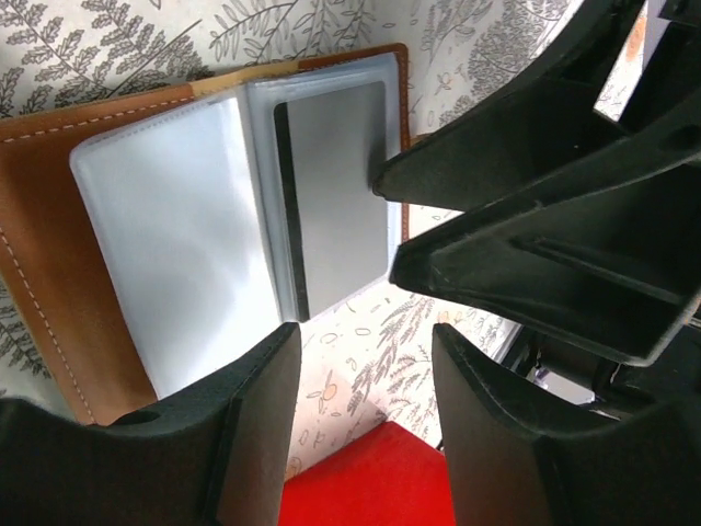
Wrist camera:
measured depth of point (421, 391) = 316 millimeters
range to the card holder at (18, 219) = 115 millimeters
est. distance the card holder at (18, 219) to point (643, 182) = 157 millimeters
depth reading for point (657, 164) = 109 millimeters
